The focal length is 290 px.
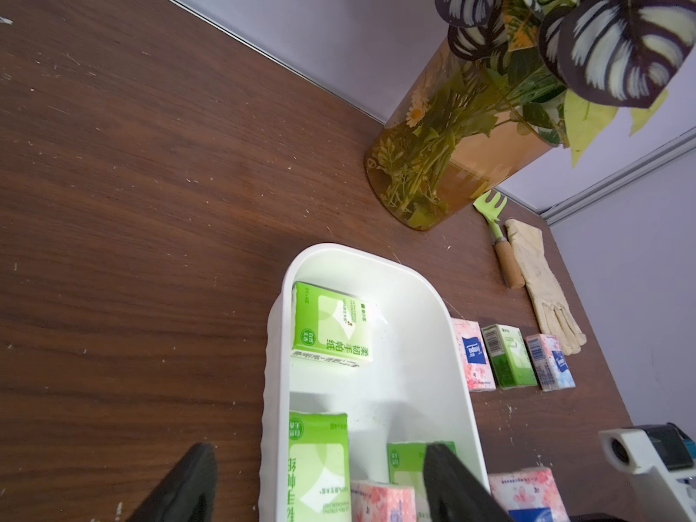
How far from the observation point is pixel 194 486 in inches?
2.79

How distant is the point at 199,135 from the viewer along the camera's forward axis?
282 mm

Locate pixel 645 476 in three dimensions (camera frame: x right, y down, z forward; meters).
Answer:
(0.249, 0.170, 0.251)

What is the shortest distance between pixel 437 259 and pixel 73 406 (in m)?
0.40

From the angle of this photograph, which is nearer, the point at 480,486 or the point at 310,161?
the point at 480,486

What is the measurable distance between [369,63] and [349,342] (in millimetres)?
394

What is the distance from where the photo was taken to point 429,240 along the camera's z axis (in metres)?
0.44

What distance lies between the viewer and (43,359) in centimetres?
15.0

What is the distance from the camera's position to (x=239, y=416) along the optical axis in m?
0.20

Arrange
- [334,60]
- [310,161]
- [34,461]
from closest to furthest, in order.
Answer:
[34,461]
[310,161]
[334,60]

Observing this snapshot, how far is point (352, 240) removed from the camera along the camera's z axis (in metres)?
0.34

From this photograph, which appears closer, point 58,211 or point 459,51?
point 58,211

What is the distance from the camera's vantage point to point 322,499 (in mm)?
174

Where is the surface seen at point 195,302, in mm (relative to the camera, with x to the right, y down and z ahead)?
(-115, 29, 211)

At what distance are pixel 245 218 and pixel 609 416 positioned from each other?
0.70 meters

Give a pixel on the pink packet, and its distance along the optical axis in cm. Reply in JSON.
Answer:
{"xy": [524, 493], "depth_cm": 25.0}

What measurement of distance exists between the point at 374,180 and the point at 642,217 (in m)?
0.65

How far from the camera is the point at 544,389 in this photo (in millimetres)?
436
